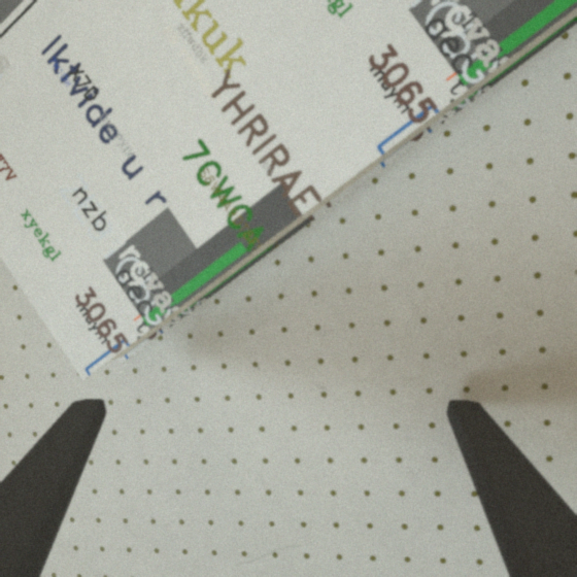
Tell me the distance from the viewpoint to pixel (159, 243).
Roughly 119 mm
Find out if pixel (82, 268) is farther than 200 mm from the camera
No
What distance is pixel (60, 381) from the camera at?
Roughly 150 mm
How far is pixel (308, 252) from me, looking through this camera?
Roughly 131 mm
Pixel (553, 287) is how far from the camera?
Roughly 119 mm
Let me check the distance from pixel (82, 268) to pixel (553, 287).
Roughly 116 mm
